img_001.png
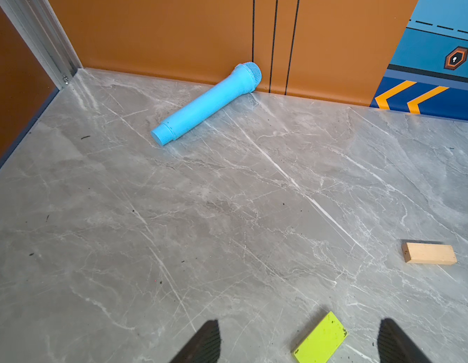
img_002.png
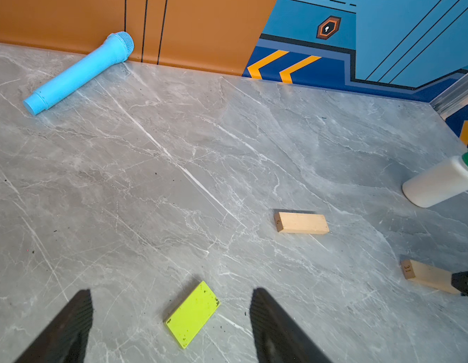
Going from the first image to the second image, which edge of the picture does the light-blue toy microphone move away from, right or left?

right

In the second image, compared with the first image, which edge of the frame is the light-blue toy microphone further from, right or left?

right

